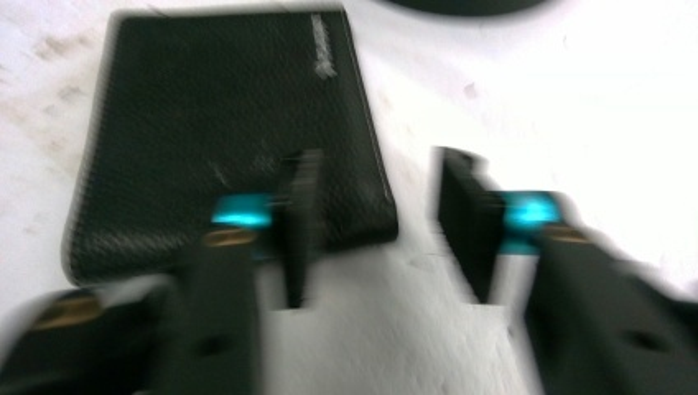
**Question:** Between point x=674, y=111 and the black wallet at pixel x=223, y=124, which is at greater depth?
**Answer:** That would be point x=674, y=111.

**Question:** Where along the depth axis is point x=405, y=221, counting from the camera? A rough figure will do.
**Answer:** 126 mm or so.

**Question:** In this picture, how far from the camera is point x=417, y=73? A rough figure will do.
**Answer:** Its depth is about 159 mm.

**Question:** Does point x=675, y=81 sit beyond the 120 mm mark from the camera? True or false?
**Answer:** True

